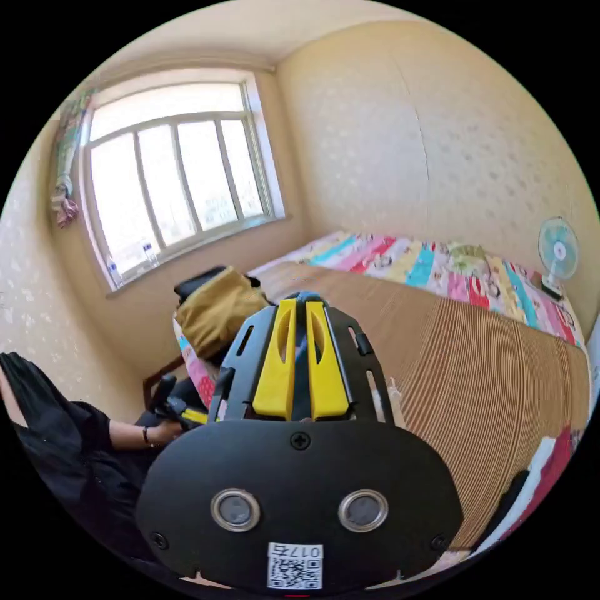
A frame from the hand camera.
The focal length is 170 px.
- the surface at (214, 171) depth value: 1.27m.
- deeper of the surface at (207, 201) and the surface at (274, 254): The surface at (274, 254).
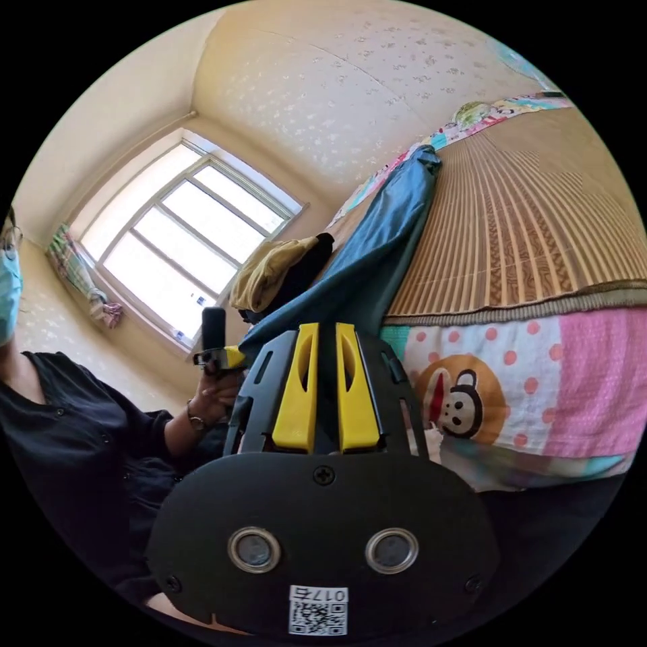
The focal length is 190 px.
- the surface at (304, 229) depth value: 1.74m.
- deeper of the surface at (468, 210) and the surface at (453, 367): The surface at (468, 210).
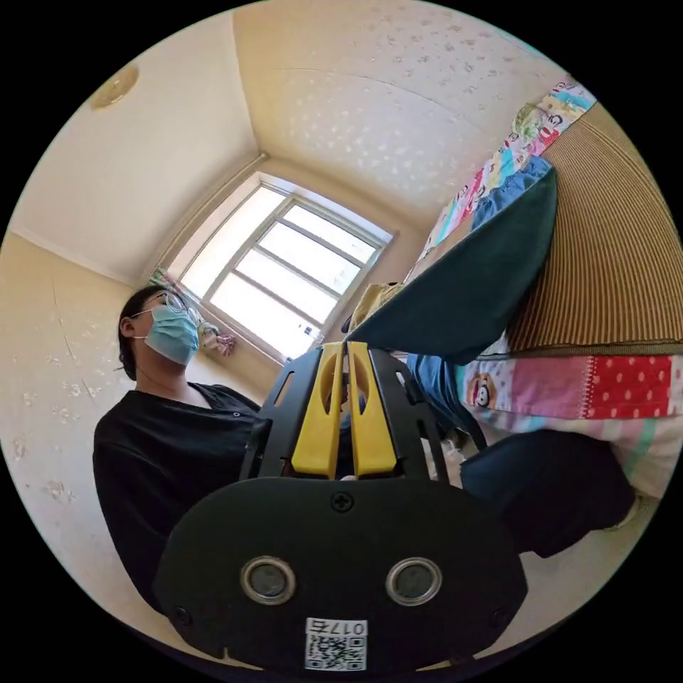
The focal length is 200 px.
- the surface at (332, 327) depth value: 1.91m.
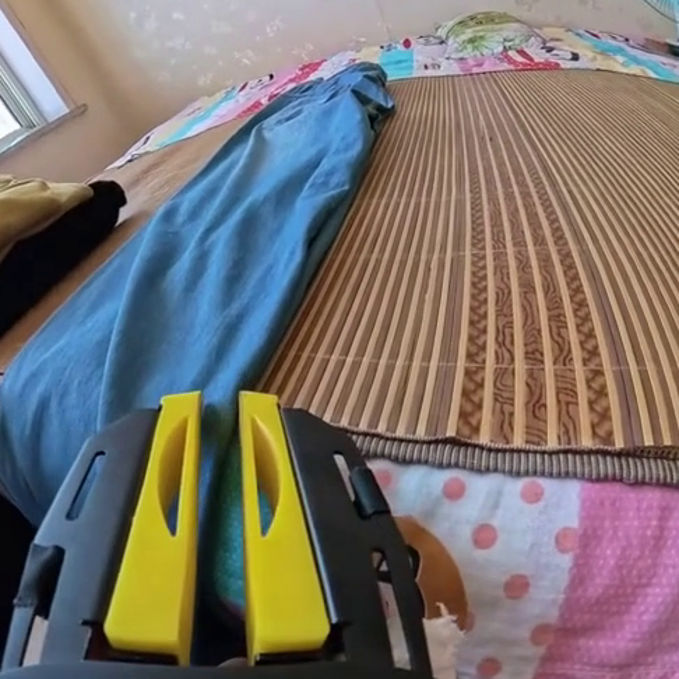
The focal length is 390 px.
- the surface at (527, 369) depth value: 0.17m.
